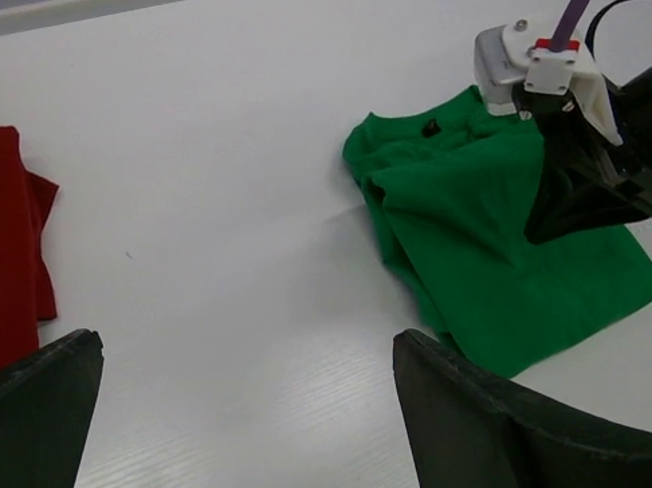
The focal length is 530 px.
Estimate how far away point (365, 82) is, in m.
0.503
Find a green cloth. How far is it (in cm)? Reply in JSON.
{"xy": [450, 196], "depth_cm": 38.9}
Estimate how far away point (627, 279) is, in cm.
41.7
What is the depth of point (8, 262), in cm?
33.3
